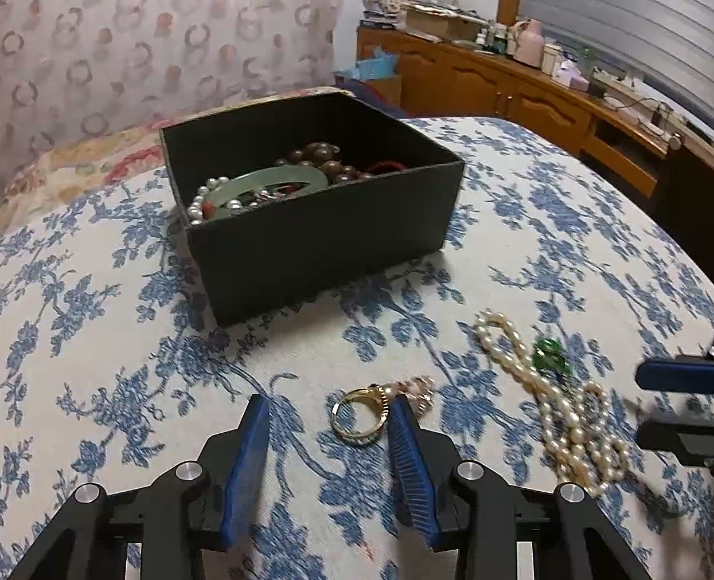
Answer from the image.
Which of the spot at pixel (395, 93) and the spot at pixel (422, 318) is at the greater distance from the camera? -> spot at pixel (395, 93)
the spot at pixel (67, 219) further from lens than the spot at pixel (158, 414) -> yep
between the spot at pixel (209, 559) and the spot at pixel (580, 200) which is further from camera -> spot at pixel (580, 200)
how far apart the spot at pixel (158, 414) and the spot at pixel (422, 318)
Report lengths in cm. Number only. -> 12.4
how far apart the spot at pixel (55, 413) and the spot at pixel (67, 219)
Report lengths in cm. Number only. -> 17.7
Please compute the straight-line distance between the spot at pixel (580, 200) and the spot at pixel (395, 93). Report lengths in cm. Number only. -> 172.0
